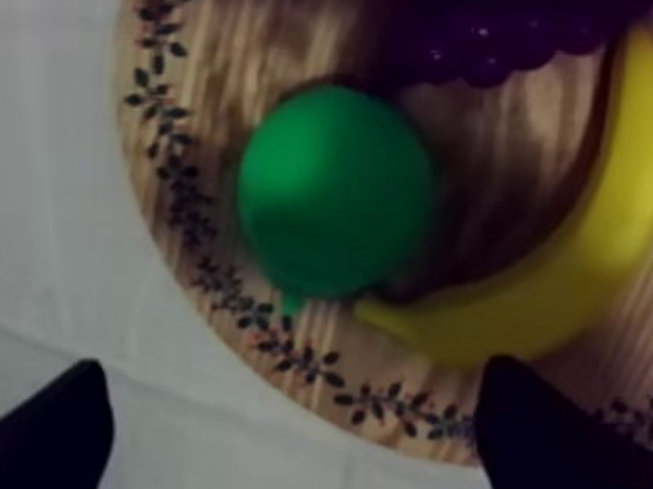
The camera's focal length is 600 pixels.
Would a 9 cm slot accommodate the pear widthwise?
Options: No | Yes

Yes

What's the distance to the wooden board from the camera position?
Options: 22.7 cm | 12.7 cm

22.7 cm

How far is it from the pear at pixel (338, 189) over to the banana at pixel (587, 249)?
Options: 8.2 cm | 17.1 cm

8.2 cm

